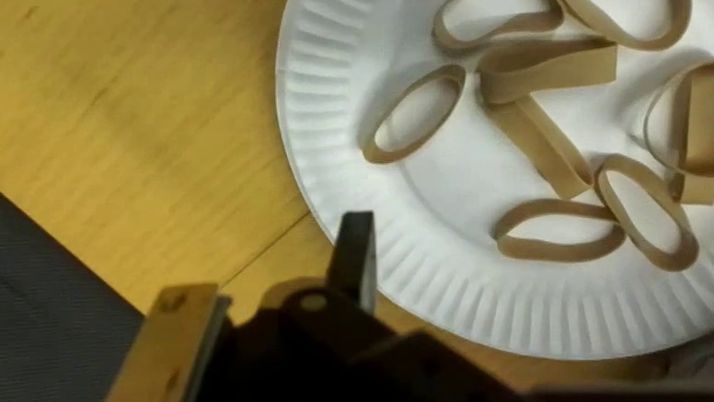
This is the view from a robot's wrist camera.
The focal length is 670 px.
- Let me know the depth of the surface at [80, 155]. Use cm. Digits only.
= 35.9
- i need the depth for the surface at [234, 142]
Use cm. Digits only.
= 32.5
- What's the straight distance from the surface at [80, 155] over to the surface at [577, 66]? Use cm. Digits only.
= 25.0
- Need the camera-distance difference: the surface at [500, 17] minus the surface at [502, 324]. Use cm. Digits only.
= -6.2
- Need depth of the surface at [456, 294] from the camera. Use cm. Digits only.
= 31.6
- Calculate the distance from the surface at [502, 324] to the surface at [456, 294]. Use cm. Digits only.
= 2.6
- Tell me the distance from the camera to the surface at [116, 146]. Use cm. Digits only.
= 34.9
